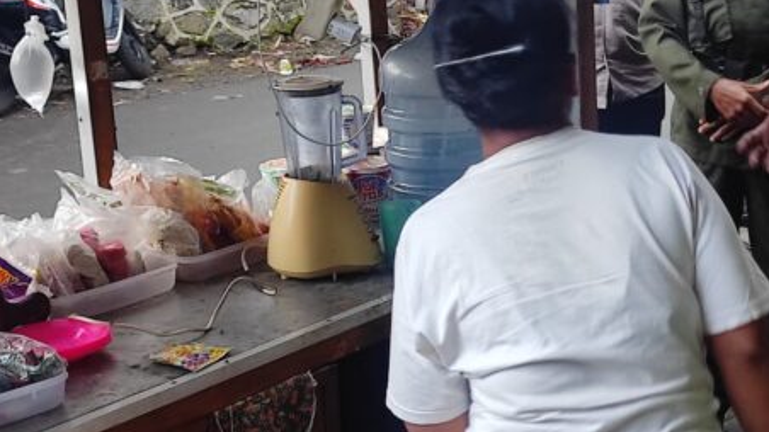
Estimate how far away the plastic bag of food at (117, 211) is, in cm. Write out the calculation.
Edge pixels: (60, 197), (200, 244)
Real size ≈ 33.0 cm
Size in the image = sqrt((200 - 60)^2 + (244 - 197)^2) = 148 px
Focal length ≈ 1360 px
Distance from the camera = focal length * real size / size in the image = 1360 * 33.0 / 148 = 303.2 cm
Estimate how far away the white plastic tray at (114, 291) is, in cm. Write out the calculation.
Edge pixels: (53, 314), (176, 276)
Real size ≈ 27.0 cm
Size in the image = sqrt((176 - 53)^2 + (314 - 276)^2) = 129 px
Distance from the camera = focal length * real size / size in the image = 1360 * 27.0 / 129 = 284.7 cm
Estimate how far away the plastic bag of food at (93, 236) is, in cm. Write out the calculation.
Edge pixels: (63, 196), (91, 288)
Real size ≈ 20.9 cm
Size in the image = sqrt((91 - 63)^2 + (288 - 196)^2) = 96 px
Distance from the camera = focal length * real size / size in the image = 1360 * 20.9 / 96 = 296.1 cm
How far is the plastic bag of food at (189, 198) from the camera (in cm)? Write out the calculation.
Edge pixels: (114, 162), (265, 232)
Real size ≈ 39.3 cm
Size in the image = sqrt((265 - 114)^2 + (232 - 162)^2) = 166 px
Distance from the camera = focal length * real size / size in the image = 1360 * 39.3 / 166 = 322.0 cm
